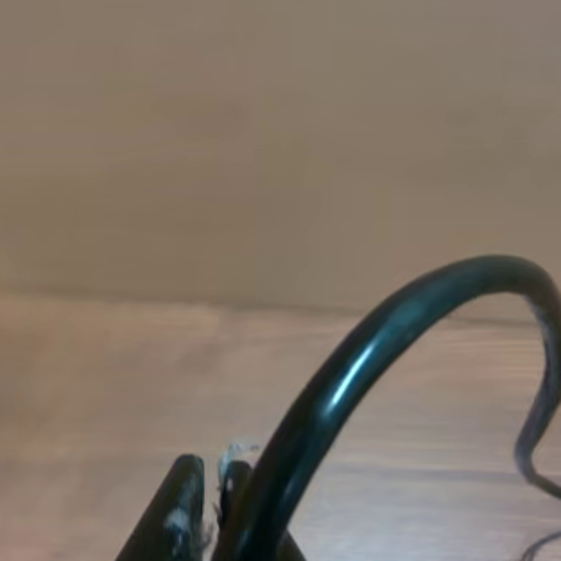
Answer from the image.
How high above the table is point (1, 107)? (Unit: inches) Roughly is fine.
9 inches

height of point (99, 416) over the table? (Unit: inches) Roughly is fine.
0 inches

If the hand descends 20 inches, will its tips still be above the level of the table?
no

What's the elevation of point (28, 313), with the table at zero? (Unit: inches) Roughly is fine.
0 inches

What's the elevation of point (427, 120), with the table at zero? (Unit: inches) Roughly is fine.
9 inches

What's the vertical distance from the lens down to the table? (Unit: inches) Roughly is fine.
19 inches

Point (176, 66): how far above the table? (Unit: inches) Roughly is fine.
11 inches

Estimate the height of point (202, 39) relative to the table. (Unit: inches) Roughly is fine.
11 inches

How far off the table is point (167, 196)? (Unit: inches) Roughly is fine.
6 inches

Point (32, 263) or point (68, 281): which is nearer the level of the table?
point (68, 281)

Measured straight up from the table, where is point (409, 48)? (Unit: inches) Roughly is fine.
12 inches

